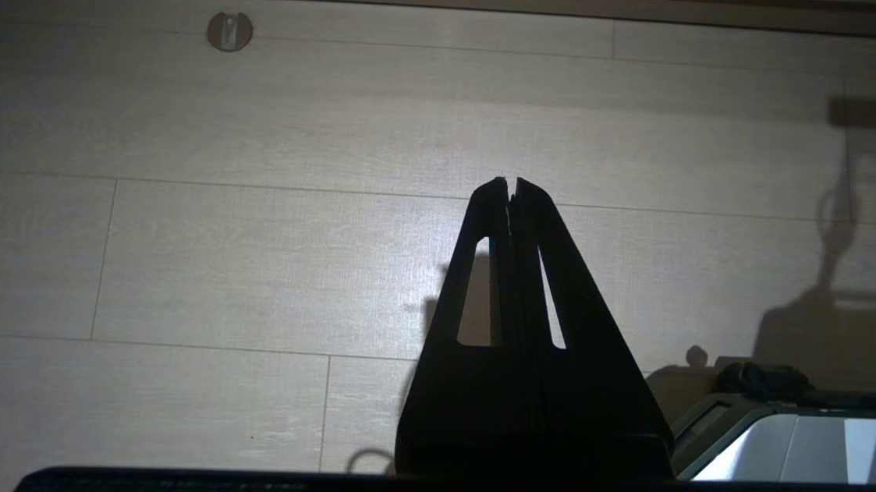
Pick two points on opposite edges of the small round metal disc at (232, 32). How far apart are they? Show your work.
Actual size ≈ 5.8 cm
Edge pixels: (207, 32), (252, 32)
Size in the image = 252 − 207 = 45 px
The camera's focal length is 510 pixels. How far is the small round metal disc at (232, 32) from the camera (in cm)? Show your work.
Distance = focal length × actual size / size in the image = 510 × 5.8 / 45 = 65.7 cm
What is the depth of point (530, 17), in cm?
66.1
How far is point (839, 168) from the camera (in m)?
0.644
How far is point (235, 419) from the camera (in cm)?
59.0
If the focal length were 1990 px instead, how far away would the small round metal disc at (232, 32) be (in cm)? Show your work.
Distance = focal length × actual size / size in the image = 1990 × 5.8 / 45 = 256.5 cm
